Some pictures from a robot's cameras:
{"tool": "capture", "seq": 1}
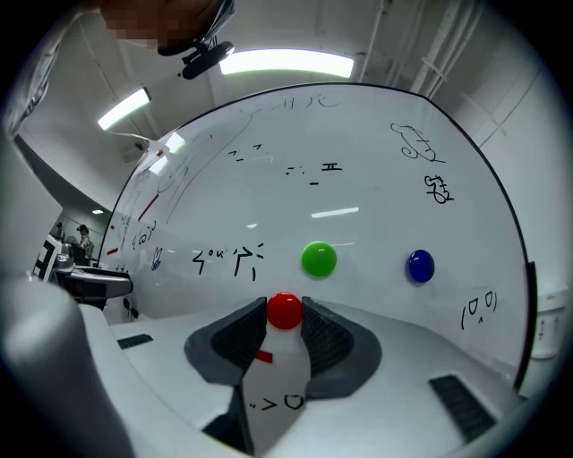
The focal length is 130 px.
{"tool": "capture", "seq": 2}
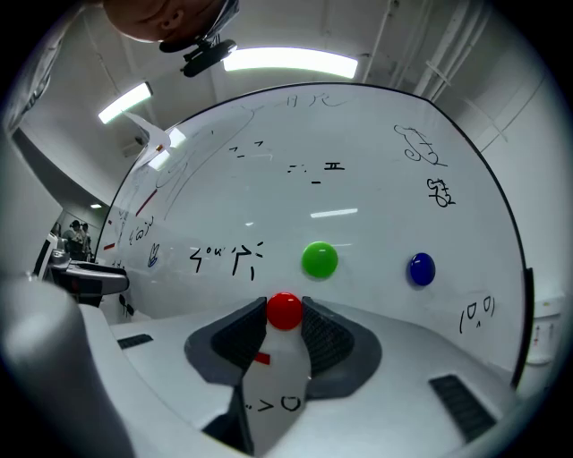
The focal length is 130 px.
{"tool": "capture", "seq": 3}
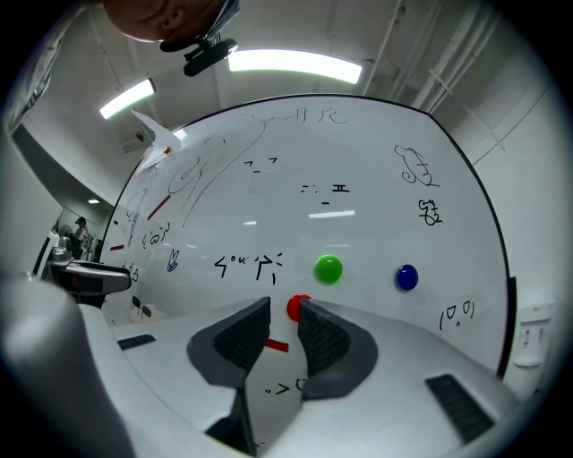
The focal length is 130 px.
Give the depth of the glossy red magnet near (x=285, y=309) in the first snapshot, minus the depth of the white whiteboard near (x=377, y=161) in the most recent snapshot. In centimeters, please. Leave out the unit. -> -8.1
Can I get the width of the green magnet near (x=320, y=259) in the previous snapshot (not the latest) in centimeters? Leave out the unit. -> 3.0
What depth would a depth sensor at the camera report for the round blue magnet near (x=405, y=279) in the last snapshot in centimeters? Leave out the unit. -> 11.7
